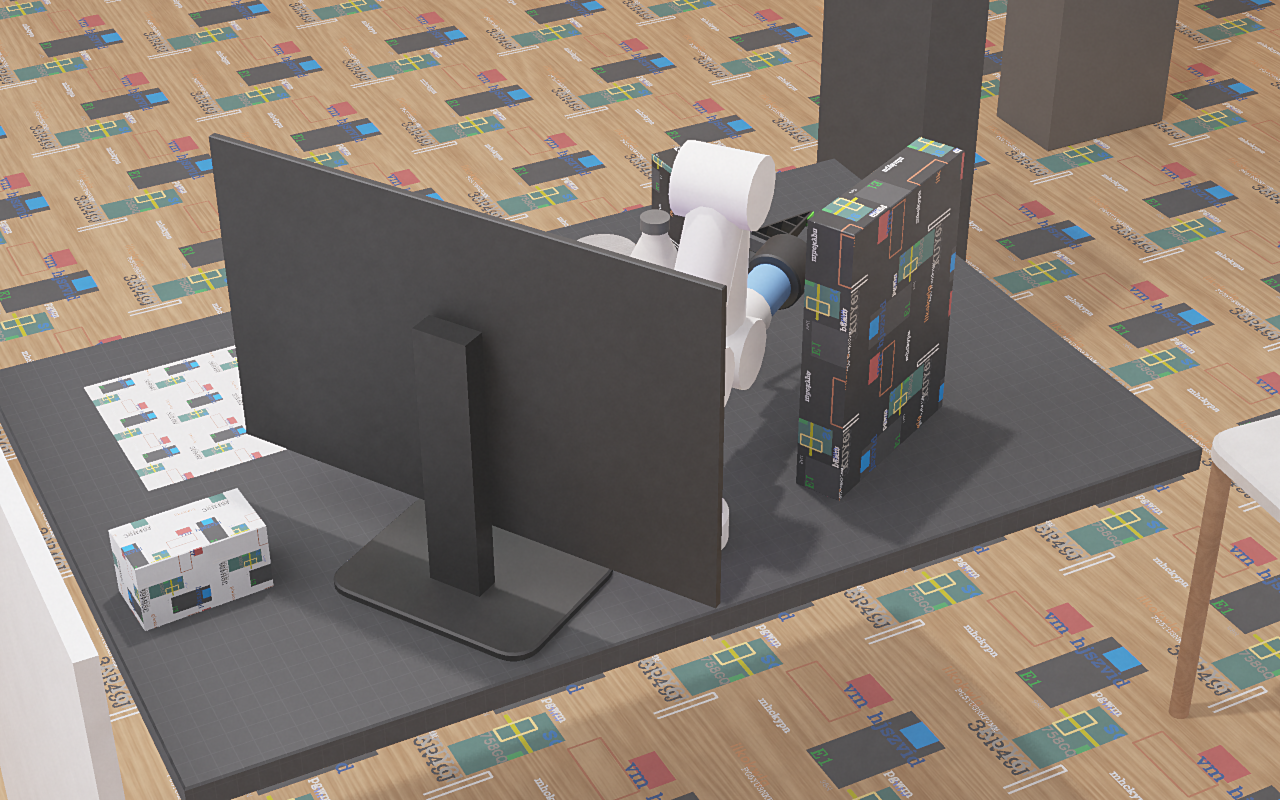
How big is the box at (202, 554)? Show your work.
True size ≈ 14.0 cm
Endpoints: (118, 583), (266, 534)
Size in pixels = √((266 − 118)² + (583 − 534)²) = 156 px
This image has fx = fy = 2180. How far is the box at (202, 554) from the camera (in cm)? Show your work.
Depth = focal length × true size ÷ size in pixels = 2180 × 14.0 ÷ 156 = 195.6 cm
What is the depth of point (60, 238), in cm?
416.2
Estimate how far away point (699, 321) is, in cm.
171.4
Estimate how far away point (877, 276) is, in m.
2.02
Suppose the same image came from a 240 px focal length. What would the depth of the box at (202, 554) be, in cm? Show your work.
Depth = focal length × true size ÷ size in pixels = 240 × 14.0 ÷ 156 = 21.5 cm
